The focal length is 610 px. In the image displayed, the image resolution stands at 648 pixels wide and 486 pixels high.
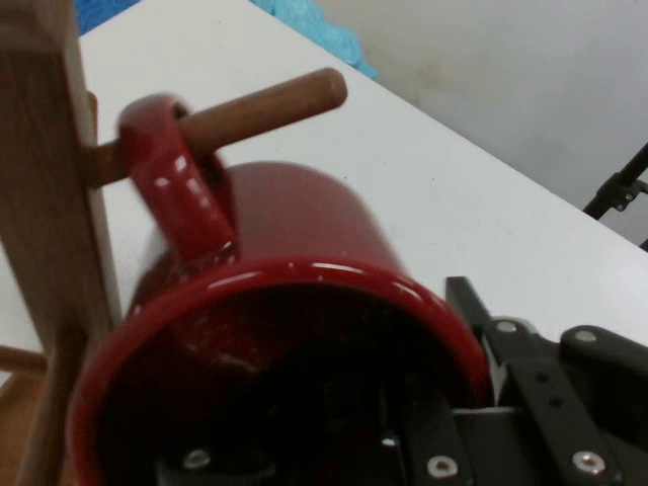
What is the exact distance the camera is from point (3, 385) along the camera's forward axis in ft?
1.175

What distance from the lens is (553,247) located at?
51.5cm

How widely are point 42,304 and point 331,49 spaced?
20.64 inches

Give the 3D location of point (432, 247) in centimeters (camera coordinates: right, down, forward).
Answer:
(8.6, 0.4, 48.8)

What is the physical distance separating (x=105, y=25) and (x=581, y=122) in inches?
25.13

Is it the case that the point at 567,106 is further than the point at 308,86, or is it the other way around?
the point at 567,106

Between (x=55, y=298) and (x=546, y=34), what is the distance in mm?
772

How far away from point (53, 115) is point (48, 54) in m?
0.016

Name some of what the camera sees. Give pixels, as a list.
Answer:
- red mug (295, 254)

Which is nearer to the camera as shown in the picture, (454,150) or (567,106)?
(454,150)

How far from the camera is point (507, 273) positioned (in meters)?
0.489

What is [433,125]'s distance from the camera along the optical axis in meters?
0.570

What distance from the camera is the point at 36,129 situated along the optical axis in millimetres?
144

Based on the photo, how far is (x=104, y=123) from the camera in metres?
0.485

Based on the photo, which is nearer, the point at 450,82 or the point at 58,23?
the point at 58,23

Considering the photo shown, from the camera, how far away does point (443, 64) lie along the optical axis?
902 mm

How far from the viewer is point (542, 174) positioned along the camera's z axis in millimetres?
957

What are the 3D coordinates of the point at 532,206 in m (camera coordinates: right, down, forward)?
(0.181, -0.032, 0.538)
